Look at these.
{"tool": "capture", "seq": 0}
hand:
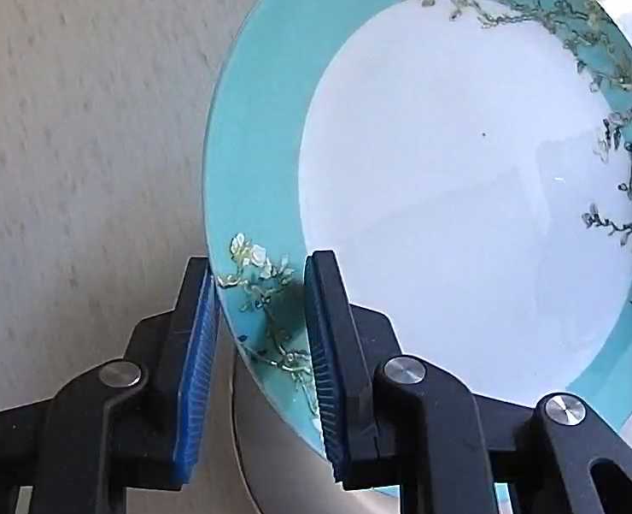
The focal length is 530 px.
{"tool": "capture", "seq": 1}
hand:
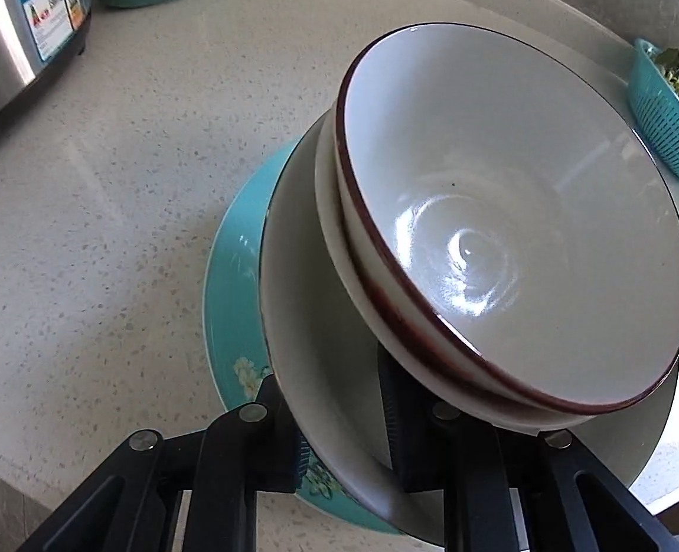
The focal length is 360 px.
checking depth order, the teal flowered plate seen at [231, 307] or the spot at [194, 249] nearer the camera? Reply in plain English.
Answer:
Of the spot at [194, 249] and the teal flowered plate seen at [231, 307], the one nearer the lens is the teal flowered plate seen at [231, 307].
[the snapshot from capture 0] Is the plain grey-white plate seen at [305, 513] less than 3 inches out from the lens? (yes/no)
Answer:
No
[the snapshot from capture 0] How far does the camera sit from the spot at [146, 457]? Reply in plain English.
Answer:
The spot at [146, 457] is at a depth of 2.9 inches.
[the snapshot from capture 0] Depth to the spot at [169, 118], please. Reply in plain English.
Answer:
Seen from the camera, the spot at [169, 118] lies at a depth of 8.3 inches.
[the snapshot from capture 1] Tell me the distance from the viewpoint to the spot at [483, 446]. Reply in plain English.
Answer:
Relative to the camera, the spot at [483, 446] sits at a depth of 2.7 inches.
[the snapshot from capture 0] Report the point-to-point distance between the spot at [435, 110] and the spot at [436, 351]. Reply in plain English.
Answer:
Taking depth into account, the spot at [435, 110] and the spot at [436, 351] are 3.2 inches apart.
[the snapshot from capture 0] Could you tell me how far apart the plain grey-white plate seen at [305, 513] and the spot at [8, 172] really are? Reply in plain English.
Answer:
The distance from the plain grey-white plate seen at [305, 513] to the spot at [8, 172] is 7.1 inches.
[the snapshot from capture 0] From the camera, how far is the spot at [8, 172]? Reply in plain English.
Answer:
The distance from the camera to the spot at [8, 172] comes out to 7.3 inches.
